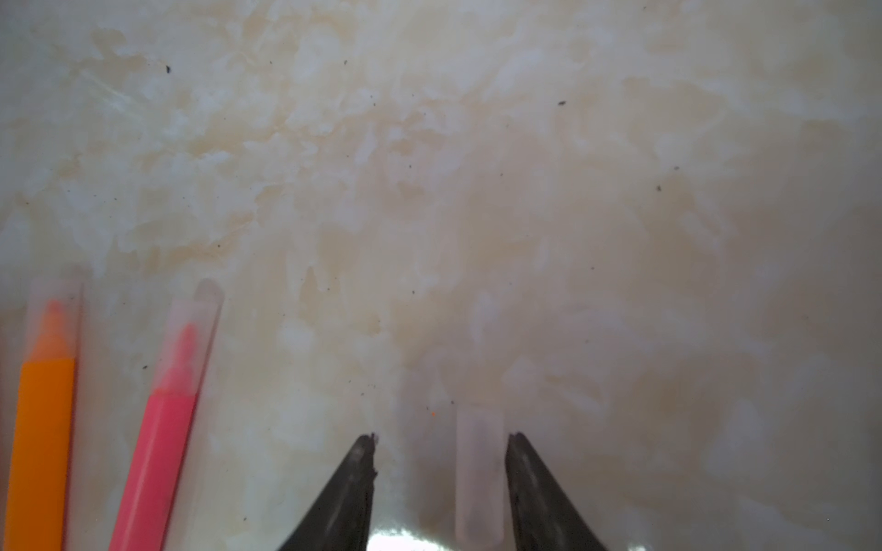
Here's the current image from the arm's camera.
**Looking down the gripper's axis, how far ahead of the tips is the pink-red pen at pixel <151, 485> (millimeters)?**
12 mm

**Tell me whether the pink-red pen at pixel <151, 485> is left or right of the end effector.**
left

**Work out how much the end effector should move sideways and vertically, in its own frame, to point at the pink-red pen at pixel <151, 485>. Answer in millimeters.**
left by 109 mm; down by 33 mm

